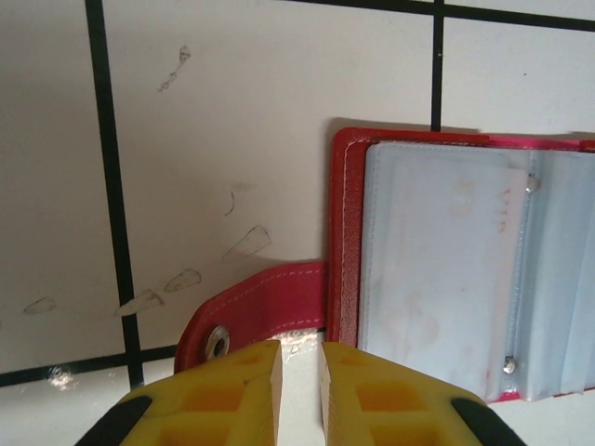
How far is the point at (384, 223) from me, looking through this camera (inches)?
4.6in.
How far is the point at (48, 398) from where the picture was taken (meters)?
0.099m.
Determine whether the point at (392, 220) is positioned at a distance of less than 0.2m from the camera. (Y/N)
Y.
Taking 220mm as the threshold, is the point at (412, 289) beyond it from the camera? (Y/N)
N.
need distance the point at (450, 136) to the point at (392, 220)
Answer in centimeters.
3.6cm.
